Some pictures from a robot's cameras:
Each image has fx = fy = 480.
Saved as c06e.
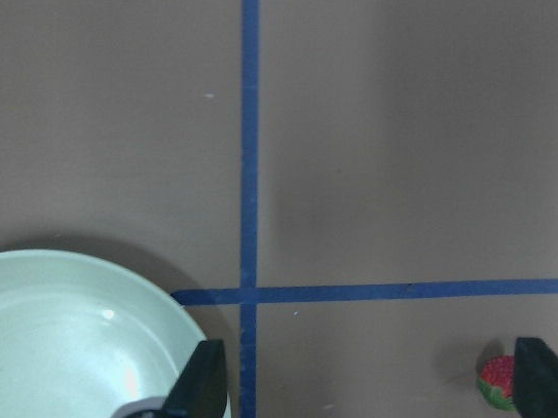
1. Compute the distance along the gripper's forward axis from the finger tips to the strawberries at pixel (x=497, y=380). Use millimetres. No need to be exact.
Around 125 millimetres.
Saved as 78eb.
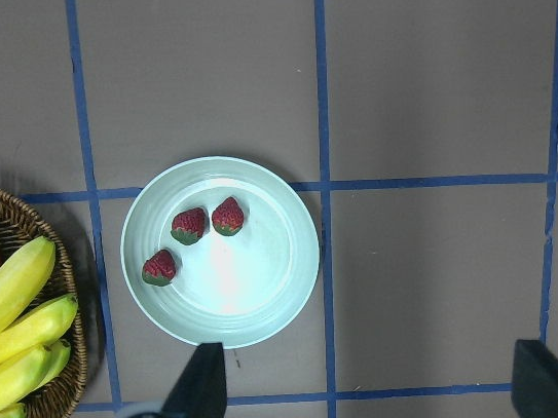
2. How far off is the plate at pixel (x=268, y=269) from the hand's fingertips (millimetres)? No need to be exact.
Around 358 millimetres.
